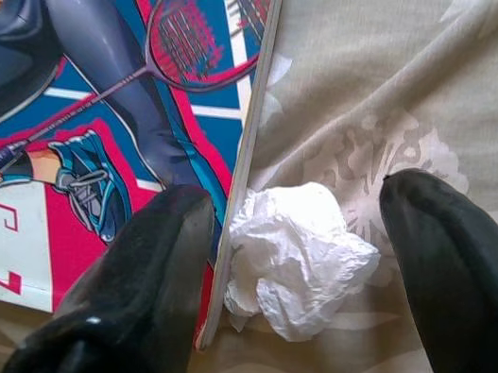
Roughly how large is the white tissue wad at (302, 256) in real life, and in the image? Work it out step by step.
Actual size ≈ 4.7 cm
Edge pixels: (297, 341), (308, 183)
Size in pixels = √((308 - 297)² + (341 - 183)²) = 158 px
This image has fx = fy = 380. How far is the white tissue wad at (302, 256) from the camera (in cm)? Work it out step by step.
Distance from the camera = focal length · actual size / size in pixels = 380 · 4.7 / 158 = 11.3 cm
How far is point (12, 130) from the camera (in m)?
0.131
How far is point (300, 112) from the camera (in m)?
0.124
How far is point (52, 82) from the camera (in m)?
0.129
